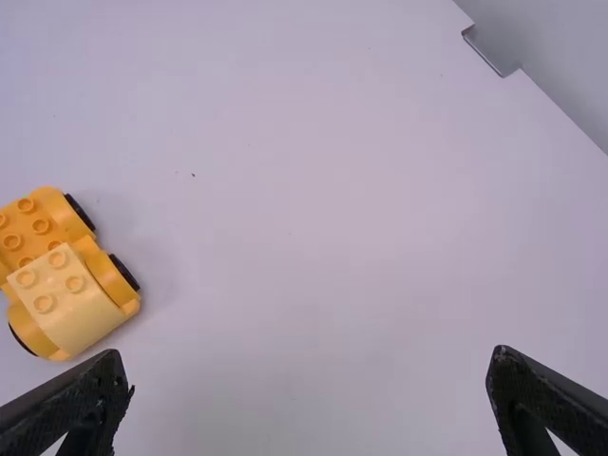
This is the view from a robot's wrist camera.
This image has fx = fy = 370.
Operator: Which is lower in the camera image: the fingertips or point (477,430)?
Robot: point (477,430)
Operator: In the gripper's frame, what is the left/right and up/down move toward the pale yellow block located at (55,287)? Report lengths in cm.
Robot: left: 12.7 cm, down: 3.4 cm
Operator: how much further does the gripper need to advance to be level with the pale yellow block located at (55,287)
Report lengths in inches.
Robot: approx. 3.4 in
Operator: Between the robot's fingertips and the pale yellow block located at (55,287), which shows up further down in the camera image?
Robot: the robot's fingertips
